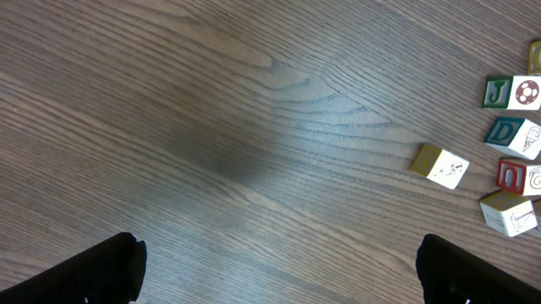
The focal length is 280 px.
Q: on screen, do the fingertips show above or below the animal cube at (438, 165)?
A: Below
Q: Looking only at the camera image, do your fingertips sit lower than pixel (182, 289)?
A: No
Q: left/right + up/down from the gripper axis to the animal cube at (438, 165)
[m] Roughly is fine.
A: 0.15 m right, 0.05 m down
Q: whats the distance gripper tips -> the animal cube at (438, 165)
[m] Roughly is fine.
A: 0.22 m
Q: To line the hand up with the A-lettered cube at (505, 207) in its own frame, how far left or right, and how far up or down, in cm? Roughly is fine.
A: 23 cm right, 9 cm down
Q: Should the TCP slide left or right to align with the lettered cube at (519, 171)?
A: Right
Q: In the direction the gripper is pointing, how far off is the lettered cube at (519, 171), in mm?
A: 159 mm
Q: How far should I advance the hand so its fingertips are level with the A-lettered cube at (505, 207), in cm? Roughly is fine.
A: 15 cm
